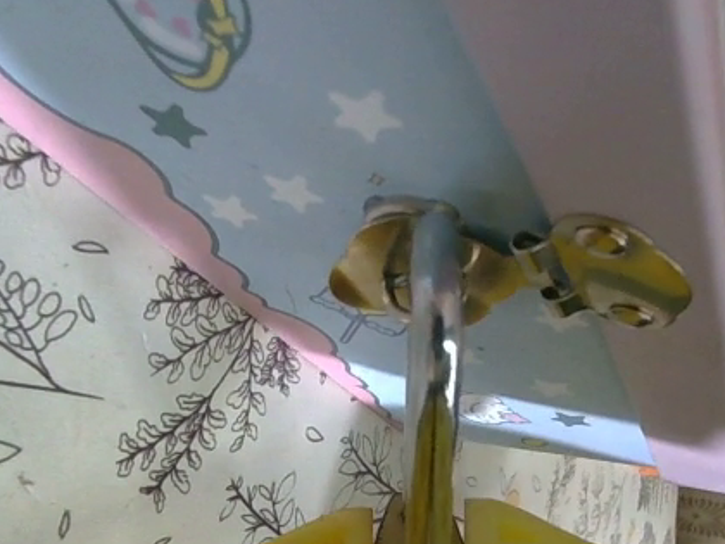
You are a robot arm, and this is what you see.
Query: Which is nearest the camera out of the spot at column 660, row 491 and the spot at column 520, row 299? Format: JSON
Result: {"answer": "spot at column 520, row 299"}
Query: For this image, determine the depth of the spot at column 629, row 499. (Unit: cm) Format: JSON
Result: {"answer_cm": 36.4}
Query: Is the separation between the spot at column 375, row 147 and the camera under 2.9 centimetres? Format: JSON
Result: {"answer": false}
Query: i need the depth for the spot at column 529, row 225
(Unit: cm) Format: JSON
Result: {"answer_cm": 6.9}
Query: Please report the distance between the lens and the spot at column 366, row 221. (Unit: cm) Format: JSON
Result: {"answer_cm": 7.5}
